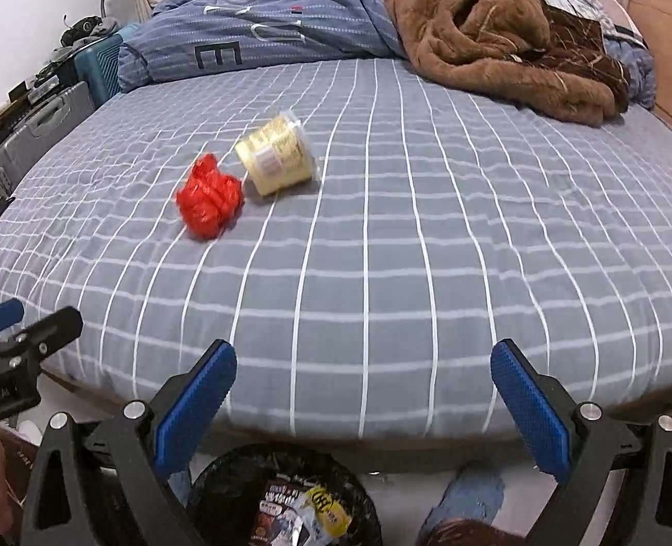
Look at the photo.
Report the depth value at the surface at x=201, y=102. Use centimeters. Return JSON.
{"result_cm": 61.4}
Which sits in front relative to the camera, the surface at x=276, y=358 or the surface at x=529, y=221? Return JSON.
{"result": "surface at x=276, y=358"}
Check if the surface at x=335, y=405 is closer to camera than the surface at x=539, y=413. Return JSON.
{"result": false}
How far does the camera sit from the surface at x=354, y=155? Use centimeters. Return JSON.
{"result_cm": 37.9}
